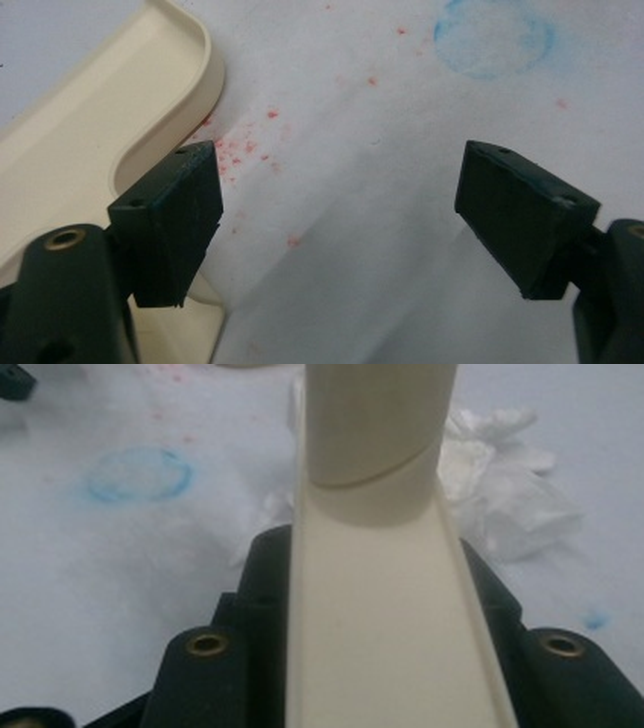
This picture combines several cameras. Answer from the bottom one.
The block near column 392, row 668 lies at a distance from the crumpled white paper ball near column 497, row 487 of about 0.18m.
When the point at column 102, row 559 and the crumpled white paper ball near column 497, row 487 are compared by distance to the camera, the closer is the point at column 102, row 559.
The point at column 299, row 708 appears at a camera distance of 0.07m.
